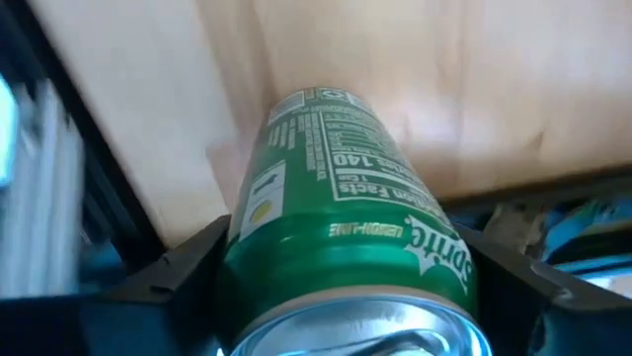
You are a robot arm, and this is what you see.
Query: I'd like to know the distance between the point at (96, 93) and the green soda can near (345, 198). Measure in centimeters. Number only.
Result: 15.1
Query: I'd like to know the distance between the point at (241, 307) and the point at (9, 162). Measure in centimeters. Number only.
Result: 14.6
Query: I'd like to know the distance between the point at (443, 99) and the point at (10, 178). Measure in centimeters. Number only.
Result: 20.6
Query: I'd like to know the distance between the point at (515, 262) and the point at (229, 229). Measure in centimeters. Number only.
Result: 7.0
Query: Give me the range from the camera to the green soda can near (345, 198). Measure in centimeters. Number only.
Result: 6.8
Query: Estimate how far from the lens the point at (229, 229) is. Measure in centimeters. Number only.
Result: 8.6
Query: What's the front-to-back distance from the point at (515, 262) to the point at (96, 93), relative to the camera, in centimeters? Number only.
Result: 8.4
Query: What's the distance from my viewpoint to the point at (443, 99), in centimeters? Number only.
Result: 16.6
